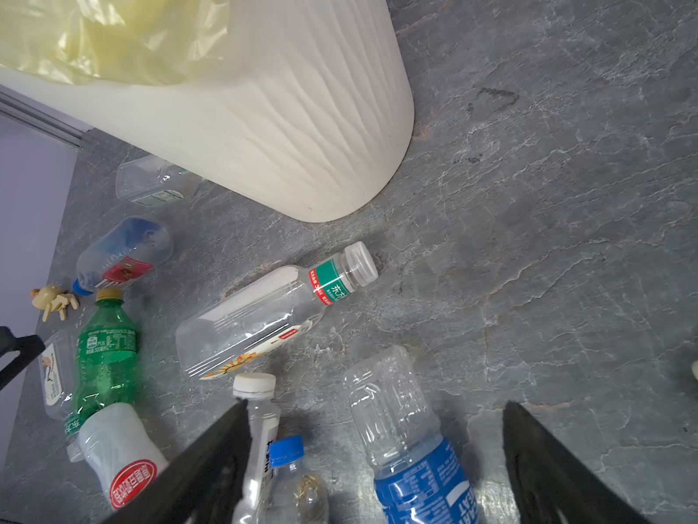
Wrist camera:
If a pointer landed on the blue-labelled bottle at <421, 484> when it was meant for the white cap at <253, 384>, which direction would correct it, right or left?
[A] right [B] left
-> B
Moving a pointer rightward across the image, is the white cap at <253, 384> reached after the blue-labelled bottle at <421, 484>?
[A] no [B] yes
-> A
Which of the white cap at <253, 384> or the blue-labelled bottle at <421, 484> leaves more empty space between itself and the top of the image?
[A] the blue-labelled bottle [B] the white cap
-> A
